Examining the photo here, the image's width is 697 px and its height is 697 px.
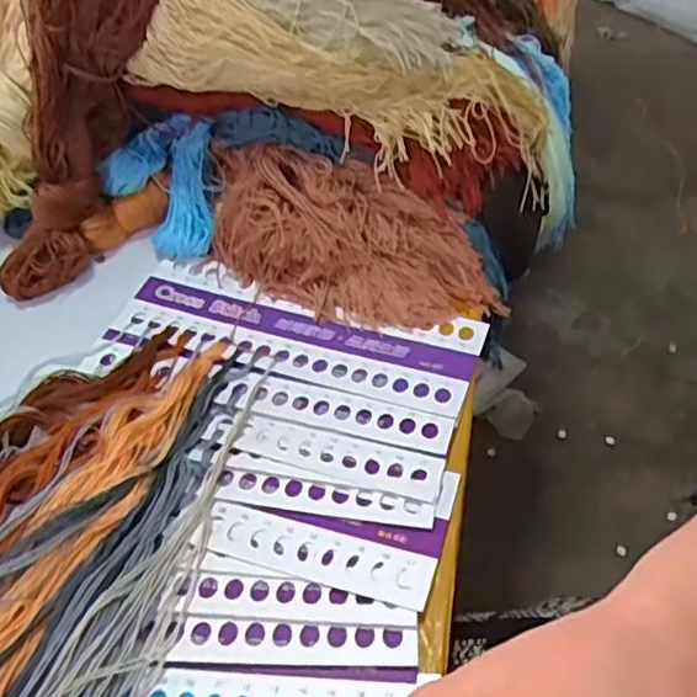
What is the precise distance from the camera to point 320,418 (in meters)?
0.432

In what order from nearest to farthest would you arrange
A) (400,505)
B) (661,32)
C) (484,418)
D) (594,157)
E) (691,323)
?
(400,505)
(484,418)
(691,323)
(594,157)
(661,32)

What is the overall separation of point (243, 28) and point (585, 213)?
101.0cm

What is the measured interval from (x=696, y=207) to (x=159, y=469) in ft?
4.060

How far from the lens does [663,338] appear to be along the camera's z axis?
121.0cm

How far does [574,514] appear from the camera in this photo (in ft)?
3.404

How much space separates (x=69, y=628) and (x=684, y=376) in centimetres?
105.0

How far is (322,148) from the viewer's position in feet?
1.580

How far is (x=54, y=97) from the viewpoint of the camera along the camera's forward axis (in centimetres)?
46.2

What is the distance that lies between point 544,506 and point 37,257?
0.791 metres

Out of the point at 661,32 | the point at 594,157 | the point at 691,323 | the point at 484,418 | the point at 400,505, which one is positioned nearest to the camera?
the point at 400,505

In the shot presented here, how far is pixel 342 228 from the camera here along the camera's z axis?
474mm

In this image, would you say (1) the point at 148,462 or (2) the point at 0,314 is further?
(2) the point at 0,314

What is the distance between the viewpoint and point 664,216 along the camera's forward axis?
133.1 centimetres

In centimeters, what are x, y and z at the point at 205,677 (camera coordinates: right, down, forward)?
(-6.8, 15.6, 34.4)

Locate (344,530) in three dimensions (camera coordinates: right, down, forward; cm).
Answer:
(-0.2, 9.7, 38.7)

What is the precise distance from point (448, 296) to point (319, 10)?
194 mm

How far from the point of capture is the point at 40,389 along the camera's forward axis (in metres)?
0.447

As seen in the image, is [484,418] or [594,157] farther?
[594,157]

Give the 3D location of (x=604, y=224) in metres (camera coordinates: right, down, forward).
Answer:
(0.461, -0.223, 1.313)

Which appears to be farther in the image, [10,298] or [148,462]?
[10,298]

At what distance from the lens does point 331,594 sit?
364 mm

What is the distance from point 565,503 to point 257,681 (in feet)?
2.598
